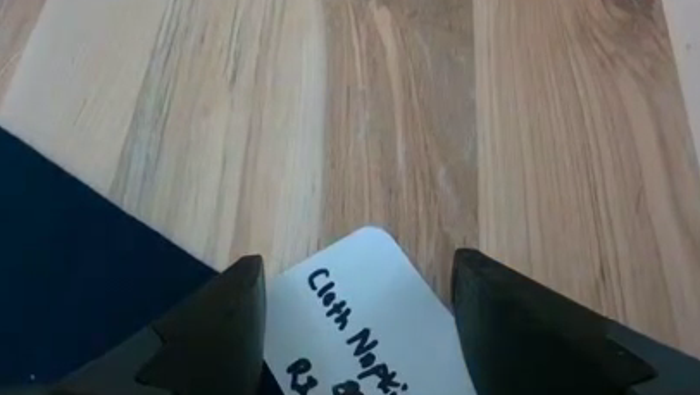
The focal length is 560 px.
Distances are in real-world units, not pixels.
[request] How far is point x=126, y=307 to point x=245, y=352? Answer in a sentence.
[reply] Between point x=126, y=307 and point x=245, y=352, the distance is 4.8 cm.
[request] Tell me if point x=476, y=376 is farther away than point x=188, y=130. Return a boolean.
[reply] false
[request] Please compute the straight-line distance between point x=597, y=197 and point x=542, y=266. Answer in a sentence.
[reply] The 3D distance between point x=597, y=197 and point x=542, y=266 comes to 2.0 cm.
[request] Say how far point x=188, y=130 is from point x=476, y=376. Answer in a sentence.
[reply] A string stretched from point x=188, y=130 to point x=476, y=376 would measure 9.1 cm.
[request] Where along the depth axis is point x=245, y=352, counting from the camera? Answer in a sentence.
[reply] Point x=245, y=352 lies at roughly 8.5 cm from the camera.
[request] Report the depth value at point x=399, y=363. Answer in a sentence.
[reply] The estimated depth of point x=399, y=363 from the camera is 10.3 cm.
